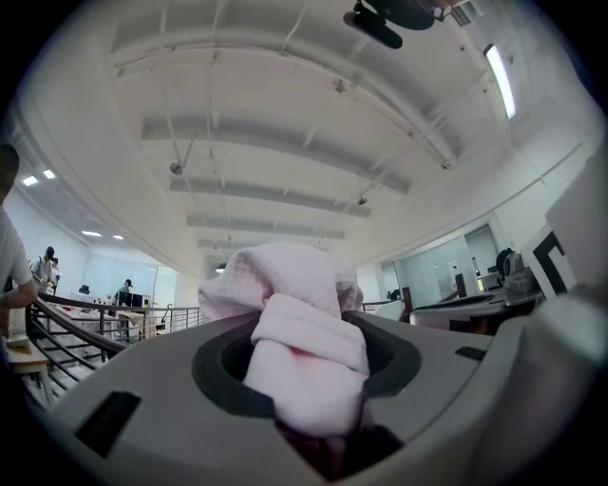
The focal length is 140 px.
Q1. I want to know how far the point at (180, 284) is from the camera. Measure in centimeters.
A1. approx. 375.7 centimeters

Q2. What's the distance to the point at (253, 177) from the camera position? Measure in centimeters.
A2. approx. 287.4 centimeters

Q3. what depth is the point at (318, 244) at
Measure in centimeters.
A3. approx. 572.9 centimeters

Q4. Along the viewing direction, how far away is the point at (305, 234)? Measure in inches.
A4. approx. 199.2 inches

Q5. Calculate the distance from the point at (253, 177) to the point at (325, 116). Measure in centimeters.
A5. approx. 190.6 centimeters

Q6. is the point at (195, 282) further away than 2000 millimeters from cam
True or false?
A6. true

